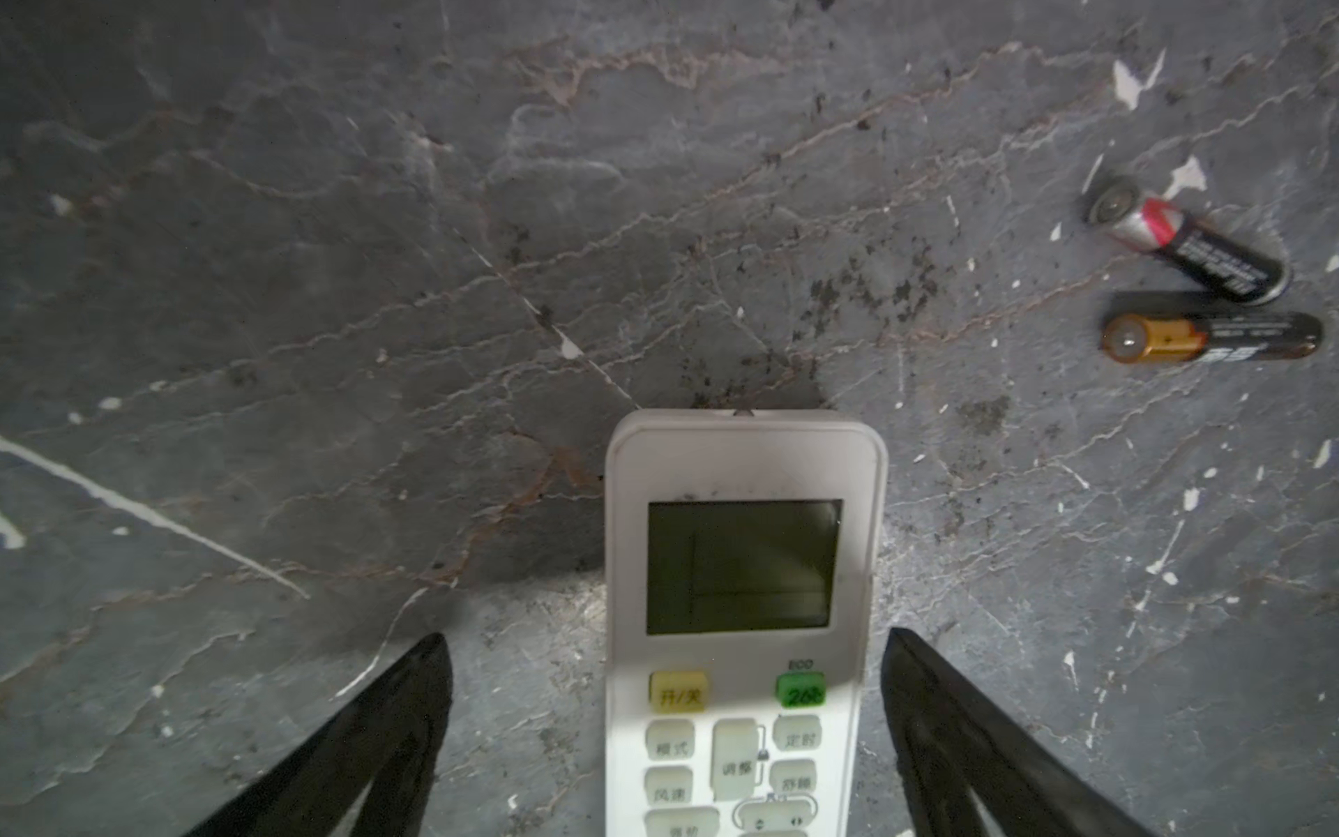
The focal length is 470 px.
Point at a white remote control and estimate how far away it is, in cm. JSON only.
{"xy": [741, 498], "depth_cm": 8.9}
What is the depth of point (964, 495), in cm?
11.2
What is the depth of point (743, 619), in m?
0.093
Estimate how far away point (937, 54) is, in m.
0.094
